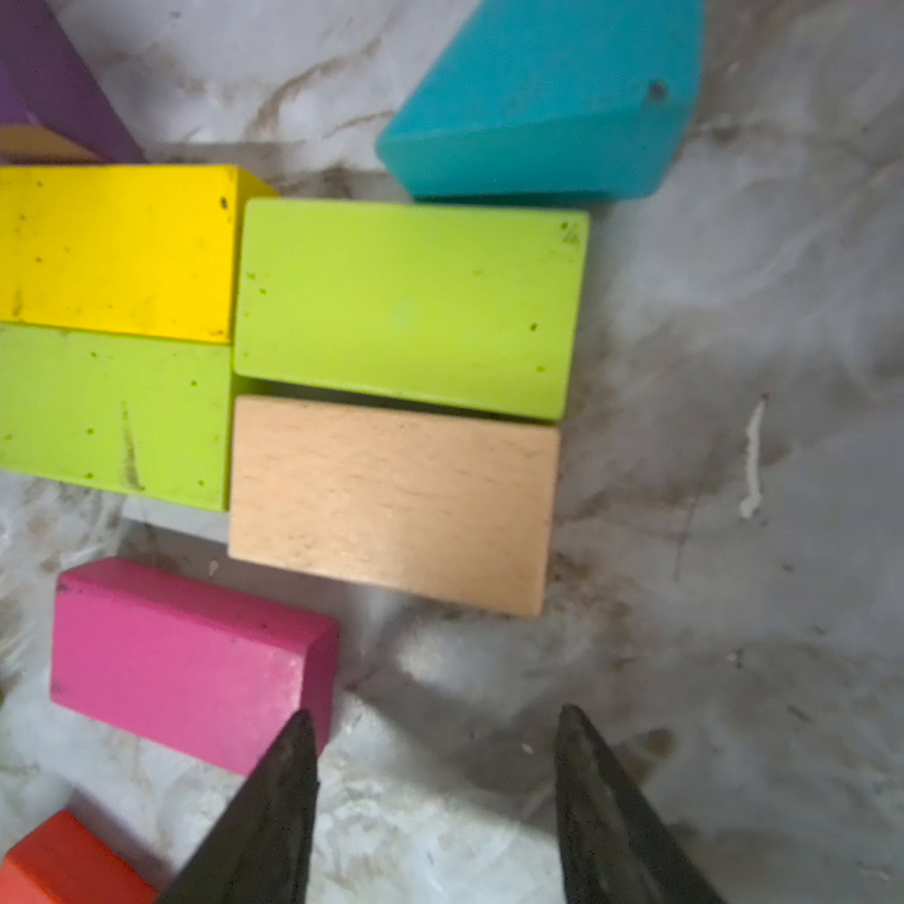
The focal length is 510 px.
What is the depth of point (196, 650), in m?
0.098
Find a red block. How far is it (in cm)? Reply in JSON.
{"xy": [58, 868], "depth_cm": 12.0}
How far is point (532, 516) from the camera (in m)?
0.081
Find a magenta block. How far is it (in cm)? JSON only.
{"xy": [193, 664], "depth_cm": 9.8}
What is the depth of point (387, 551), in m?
0.088
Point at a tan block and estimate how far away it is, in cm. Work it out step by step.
Location: (399, 500)
Edge pixels: (232, 487), (551, 522)
Size in the image = sqrt((551 - 232)^2 + (522 - 487)^2) = 321 px
True size: about 5.8 cm
Distance from the camera = focal length * true size / size in the image = 510 * 5.8 / 321 = 9.2 cm
